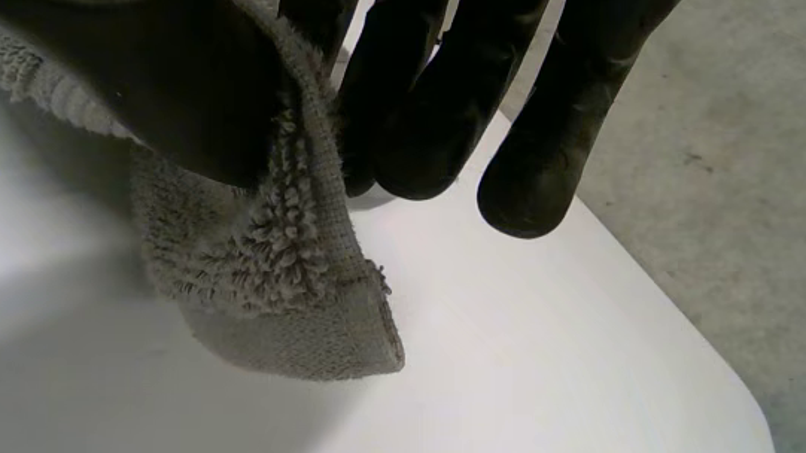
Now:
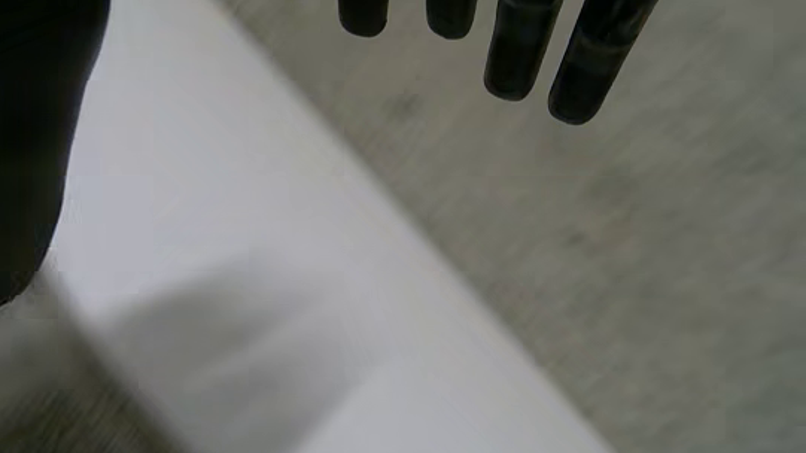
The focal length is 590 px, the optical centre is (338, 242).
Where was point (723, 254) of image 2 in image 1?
out of view
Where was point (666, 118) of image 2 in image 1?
[792, 39]
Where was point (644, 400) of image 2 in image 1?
[753, 305]
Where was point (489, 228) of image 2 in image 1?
[608, 150]
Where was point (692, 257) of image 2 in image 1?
out of view
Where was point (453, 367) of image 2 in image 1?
[585, 266]
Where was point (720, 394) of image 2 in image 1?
out of view
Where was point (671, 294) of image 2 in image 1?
[785, 206]
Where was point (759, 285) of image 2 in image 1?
out of view
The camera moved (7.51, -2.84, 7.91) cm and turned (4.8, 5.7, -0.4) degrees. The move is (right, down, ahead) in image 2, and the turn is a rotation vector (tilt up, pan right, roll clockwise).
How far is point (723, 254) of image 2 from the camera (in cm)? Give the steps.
In image 1: out of view, so can't triangulate
Depth ≈ 48.6 cm
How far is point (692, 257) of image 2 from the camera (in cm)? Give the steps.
In image 1: out of view, so can't triangulate
Depth ≈ 49.6 cm
